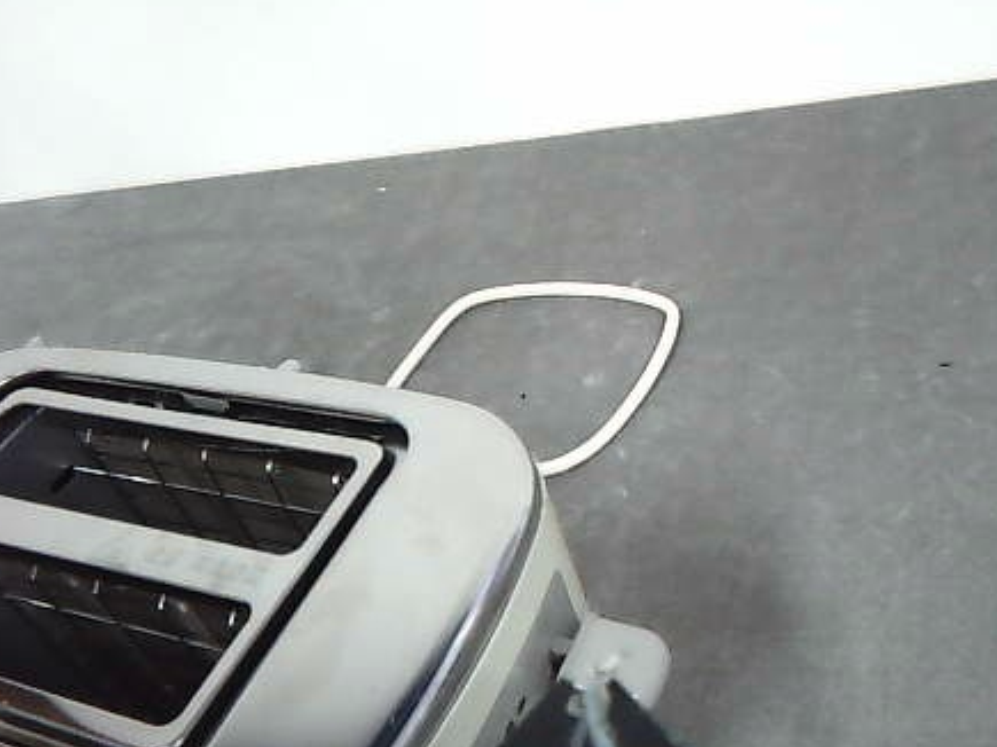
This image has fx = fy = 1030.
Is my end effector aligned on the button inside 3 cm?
no

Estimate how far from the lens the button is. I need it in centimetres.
It's about 29.0 cm away.

